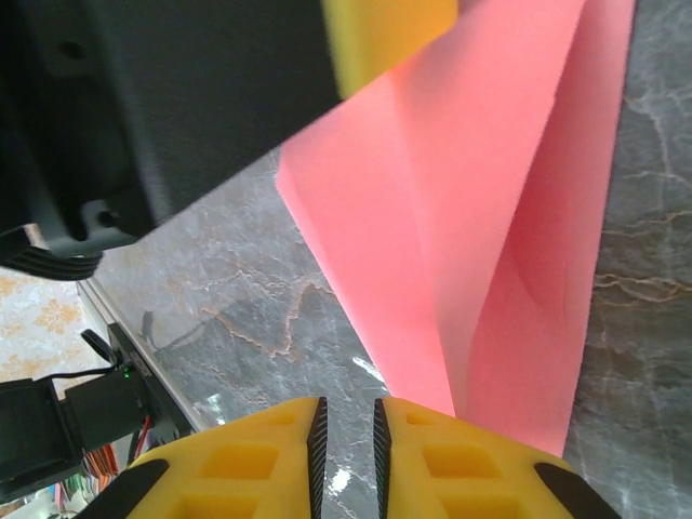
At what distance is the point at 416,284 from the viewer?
0.387 ft

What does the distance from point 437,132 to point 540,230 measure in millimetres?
33

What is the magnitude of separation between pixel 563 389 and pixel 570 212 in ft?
0.130

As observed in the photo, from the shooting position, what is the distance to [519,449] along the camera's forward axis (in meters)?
0.067

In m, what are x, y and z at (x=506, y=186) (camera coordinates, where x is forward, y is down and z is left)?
(0.091, -0.015, -0.034)

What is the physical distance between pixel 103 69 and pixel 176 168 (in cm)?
1.9

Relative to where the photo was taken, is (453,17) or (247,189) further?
(247,189)

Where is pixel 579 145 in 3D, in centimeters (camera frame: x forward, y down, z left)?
(8.0, -2.1, -4.3)

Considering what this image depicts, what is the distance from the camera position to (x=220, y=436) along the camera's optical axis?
0.071m

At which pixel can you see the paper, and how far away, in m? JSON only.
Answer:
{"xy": [487, 216], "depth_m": 0.096}

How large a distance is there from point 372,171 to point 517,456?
0.269 feet

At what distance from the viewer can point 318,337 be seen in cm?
16.6

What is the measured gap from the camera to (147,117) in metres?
0.061

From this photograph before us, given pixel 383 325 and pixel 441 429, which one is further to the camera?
pixel 383 325

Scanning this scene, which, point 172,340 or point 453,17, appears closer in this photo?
point 453,17

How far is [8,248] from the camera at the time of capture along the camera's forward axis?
7.5 cm

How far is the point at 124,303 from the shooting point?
0.415 metres

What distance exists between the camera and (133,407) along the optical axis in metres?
0.388
